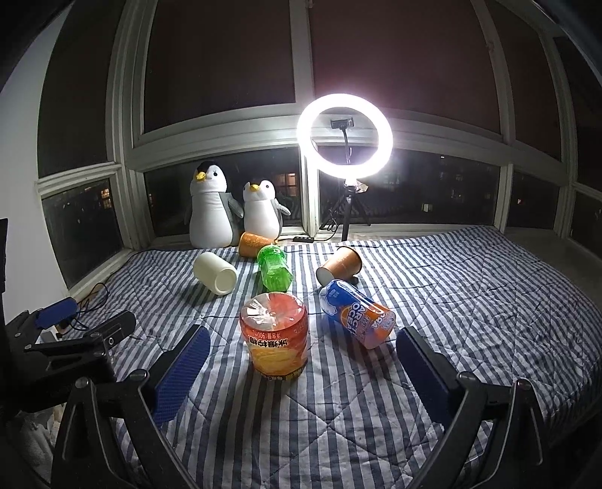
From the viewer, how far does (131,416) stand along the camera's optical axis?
4.5cm

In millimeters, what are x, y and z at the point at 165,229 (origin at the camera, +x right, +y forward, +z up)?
(-591, 877, 136)

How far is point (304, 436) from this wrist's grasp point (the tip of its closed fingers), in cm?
18.6

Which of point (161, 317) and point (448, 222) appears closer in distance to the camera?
point (161, 317)

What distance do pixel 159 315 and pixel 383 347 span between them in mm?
444

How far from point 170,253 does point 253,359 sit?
0.58 meters

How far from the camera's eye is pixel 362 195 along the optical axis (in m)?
0.82

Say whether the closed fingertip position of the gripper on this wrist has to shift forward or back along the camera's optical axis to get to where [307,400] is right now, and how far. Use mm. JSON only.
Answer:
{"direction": "forward", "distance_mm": 130}

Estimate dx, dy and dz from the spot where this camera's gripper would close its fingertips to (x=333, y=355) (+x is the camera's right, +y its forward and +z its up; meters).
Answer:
(0.046, 0.201, -0.107)

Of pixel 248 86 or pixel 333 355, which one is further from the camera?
pixel 248 86

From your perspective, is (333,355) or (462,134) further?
(462,134)

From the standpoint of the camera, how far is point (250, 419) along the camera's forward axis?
23.3cm

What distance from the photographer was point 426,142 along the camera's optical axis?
673mm

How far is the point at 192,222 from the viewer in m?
0.72

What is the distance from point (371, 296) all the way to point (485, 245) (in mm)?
488

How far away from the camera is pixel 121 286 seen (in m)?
0.53

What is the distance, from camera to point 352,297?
357mm

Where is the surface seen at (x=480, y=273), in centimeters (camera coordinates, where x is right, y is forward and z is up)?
(47.8, 48.7, -3.5)

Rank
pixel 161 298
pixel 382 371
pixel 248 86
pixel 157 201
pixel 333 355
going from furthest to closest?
pixel 157 201 → pixel 248 86 → pixel 161 298 → pixel 333 355 → pixel 382 371

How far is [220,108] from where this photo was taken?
2.106 ft

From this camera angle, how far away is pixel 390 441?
0.19 m

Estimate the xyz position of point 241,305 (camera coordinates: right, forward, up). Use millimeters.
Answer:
(-125, 460, -91)

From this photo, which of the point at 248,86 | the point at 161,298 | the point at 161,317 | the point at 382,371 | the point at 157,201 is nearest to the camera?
the point at 382,371

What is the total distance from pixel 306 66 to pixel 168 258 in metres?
0.79

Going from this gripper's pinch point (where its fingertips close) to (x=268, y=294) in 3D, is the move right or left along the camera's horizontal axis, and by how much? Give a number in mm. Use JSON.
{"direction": "left", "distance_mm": 47}

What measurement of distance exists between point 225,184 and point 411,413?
2.487 feet

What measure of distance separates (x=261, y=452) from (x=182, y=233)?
0.90 m
